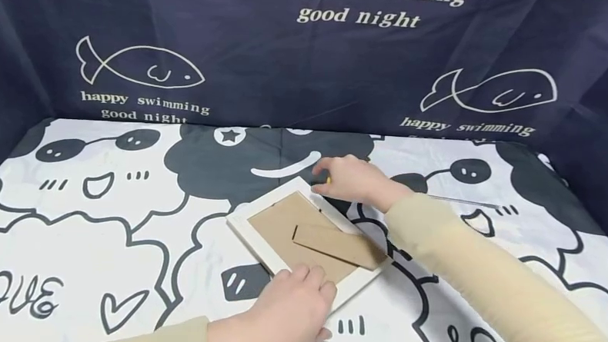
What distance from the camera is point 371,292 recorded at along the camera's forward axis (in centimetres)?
53.0

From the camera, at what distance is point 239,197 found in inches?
23.50

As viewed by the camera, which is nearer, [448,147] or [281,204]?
[281,204]

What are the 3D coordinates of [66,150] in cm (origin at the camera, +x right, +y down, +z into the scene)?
(-43.2, -3.9, 60.9)

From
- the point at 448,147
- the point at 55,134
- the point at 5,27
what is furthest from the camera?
the point at 448,147

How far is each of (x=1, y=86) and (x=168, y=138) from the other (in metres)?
0.30

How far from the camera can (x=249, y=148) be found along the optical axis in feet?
2.20

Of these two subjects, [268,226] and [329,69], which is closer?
[268,226]

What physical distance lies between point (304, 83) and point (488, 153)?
1.288 feet

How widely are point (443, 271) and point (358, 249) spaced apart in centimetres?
13.6

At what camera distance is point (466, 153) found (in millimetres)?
746

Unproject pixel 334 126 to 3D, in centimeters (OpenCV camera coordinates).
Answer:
(6.0, -10.2, 74.2)

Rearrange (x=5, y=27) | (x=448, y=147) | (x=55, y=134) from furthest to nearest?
(x=448, y=147) → (x=55, y=134) → (x=5, y=27)

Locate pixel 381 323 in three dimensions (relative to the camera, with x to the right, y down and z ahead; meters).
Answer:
(0.095, 0.213, 0.507)

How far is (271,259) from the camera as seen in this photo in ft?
1.72

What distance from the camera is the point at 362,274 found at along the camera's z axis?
20.49 inches

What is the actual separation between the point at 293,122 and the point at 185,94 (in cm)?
22.2

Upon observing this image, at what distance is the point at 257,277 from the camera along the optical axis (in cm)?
51.7

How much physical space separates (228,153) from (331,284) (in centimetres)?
32.2

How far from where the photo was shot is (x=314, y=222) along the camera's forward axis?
56.6 cm

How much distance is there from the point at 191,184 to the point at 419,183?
15.89 inches

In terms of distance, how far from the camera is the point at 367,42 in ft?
1.89
